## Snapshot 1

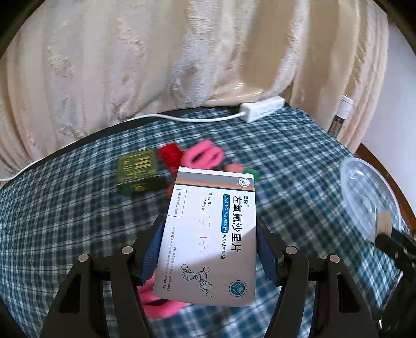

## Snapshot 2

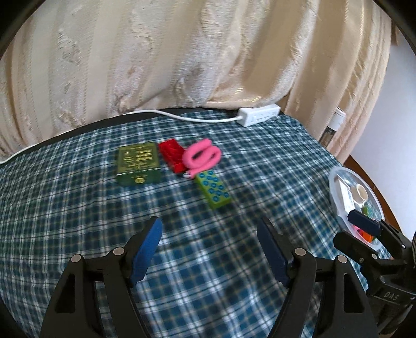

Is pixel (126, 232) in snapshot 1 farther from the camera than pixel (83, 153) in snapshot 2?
no
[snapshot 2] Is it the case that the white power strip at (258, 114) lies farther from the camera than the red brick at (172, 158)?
yes
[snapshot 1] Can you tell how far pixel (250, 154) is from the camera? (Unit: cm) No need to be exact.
29 centimeters
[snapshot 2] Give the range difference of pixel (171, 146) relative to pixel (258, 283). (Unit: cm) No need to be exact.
11 centimeters
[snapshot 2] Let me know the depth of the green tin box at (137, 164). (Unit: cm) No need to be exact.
22 centimeters
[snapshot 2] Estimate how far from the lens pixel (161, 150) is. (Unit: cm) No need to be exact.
26 centimeters
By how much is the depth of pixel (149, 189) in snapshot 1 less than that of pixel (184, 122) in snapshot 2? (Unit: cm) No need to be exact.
14 centimeters
